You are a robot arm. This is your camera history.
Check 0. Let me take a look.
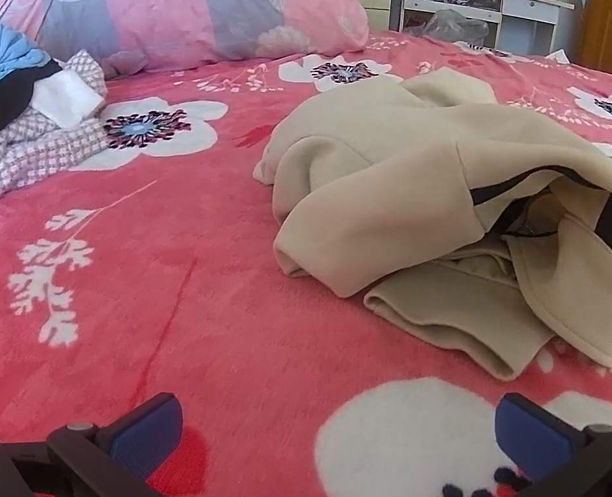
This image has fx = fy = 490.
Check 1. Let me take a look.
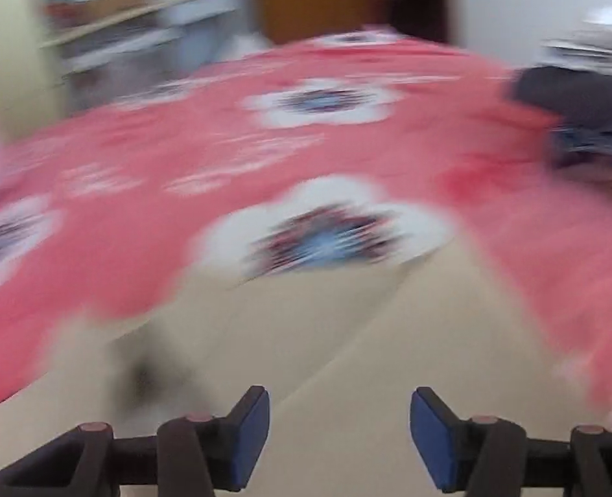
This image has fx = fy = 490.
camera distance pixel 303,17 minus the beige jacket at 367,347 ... 185 centimeters
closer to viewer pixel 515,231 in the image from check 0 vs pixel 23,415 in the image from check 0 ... pixel 23,415 in the image from check 0
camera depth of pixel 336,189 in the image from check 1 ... 53 centimeters
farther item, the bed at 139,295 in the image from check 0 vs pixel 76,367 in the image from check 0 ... the bed at 139,295 in the image from check 0
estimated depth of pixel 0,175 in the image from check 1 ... 73 centimeters
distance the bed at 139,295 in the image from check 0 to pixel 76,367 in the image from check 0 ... 7 centimeters
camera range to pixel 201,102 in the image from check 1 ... 92 centimeters
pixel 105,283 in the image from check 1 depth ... 46 centimeters
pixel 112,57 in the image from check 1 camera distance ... 177 centimeters
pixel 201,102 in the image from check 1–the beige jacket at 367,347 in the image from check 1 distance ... 74 centimeters
